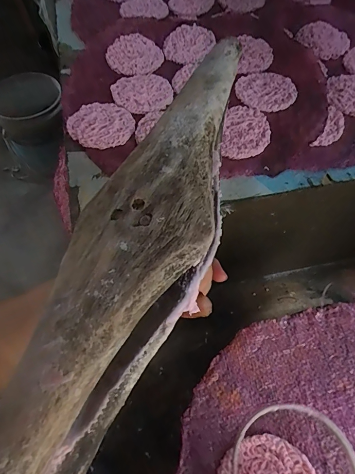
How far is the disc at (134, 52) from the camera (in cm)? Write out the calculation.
Endpoints: (105, 55), (163, 55)
Actual span ≈ 8.5 cm
Span in pixels = 163 − 105 = 58 px
Focal length ≈ 330 px
Distance = focal length × actual span / span in pixels = 330 × 8.5 / 58 = 48.4 cm
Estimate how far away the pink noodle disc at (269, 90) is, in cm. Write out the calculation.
Endpoints: (235, 83), (295, 100)
Actual span ≈ 8.2 cm
Span in pixels = √((295 − 235)² + (100 − 83)²) = 62 px
Distance = focal length × actual span / span in pixels = 330 × 8.2 / 62 = 43.6 cm
